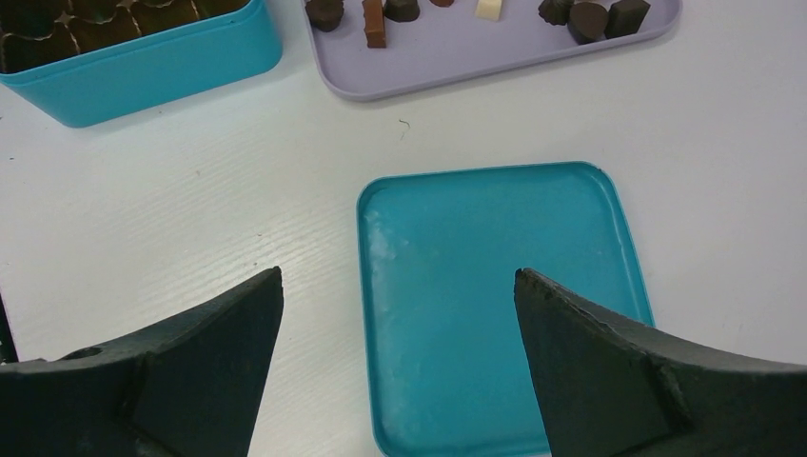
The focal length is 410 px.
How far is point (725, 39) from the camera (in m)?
0.342
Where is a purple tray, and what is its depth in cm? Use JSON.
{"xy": [446, 48], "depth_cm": 33.4}
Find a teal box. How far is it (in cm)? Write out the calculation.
Location: (113, 81)
Endpoints: (32, 103), (276, 31)
Size in pixels = √((276 − 32)² + (103 − 31)²) = 254 px
True size ≈ 17.3 cm
Depth = focal length × true size ÷ size in pixels = 410 × 17.3 ÷ 254 = 27.9 cm
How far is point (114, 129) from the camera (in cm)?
31.5
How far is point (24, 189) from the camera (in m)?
0.301
